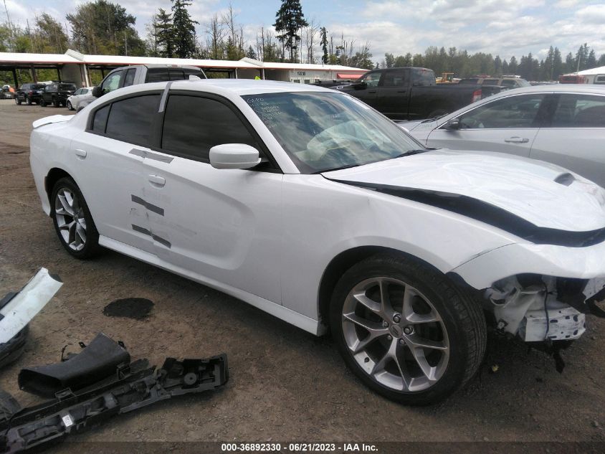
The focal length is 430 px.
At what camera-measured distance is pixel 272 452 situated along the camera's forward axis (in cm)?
203

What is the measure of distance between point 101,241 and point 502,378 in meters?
3.31

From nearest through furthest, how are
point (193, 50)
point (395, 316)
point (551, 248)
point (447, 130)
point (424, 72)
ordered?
point (551, 248) < point (395, 316) < point (447, 130) < point (424, 72) < point (193, 50)

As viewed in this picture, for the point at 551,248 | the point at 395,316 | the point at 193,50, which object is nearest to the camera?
the point at 551,248

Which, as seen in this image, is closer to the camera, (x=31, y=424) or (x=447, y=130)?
(x=31, y=424)

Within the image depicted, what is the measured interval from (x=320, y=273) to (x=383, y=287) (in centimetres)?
36

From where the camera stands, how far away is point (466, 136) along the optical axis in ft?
17.5

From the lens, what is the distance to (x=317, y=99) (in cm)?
322

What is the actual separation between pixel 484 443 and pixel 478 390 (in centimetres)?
40

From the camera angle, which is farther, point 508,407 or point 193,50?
point 193,50

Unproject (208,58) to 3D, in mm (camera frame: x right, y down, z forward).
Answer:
(-14214, -25592, 65885)

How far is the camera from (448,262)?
193 cm

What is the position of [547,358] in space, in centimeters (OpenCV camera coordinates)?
(151, 82, 268)

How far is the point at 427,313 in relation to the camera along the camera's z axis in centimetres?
215

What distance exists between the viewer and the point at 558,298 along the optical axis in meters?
2.00

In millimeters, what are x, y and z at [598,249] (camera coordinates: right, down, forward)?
(1350, 104, 1974)

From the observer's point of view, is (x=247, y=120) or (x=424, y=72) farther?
(x=424, y=72)

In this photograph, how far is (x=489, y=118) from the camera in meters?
5.27

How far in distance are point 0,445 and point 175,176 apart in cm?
176

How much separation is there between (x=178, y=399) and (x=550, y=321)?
1.92 metres

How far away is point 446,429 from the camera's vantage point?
2.14 meters

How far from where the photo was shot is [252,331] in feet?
9.97

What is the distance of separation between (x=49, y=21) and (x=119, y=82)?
76.4 metres
